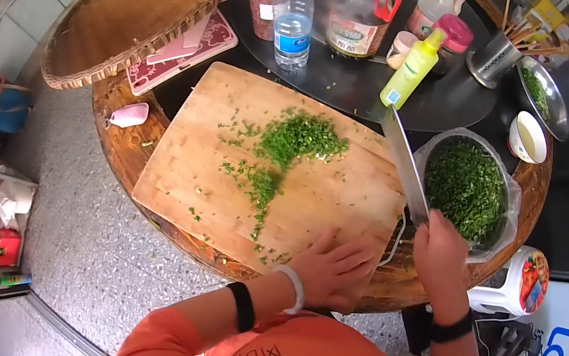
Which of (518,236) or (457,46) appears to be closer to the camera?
(457,46)

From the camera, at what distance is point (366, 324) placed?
114.2 cm

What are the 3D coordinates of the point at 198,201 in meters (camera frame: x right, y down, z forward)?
(-0.144, 0.036, 0.431)

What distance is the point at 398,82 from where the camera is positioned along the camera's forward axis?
0.415 metres

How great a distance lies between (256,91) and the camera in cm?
47.5

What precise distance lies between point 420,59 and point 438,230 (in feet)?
0.809

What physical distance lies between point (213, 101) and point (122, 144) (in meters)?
0.220

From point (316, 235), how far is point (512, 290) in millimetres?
1040

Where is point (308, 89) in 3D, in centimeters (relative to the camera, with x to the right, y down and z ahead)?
(5.7, -21.2, 61.7)

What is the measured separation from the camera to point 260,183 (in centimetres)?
43.7

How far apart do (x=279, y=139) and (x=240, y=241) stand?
0.180 metres

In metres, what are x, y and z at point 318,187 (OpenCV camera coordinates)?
(0.056, 0.015, 0.439)

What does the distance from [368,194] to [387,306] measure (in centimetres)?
21.0

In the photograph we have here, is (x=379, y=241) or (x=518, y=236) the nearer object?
(x=379, y=241)

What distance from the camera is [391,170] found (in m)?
0.447

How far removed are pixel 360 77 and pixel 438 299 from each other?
17.95 inches

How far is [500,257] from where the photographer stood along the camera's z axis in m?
0.449

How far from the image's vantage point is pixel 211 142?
45.0 centimetres

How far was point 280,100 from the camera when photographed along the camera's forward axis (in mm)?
466

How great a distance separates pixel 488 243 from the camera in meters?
0.400
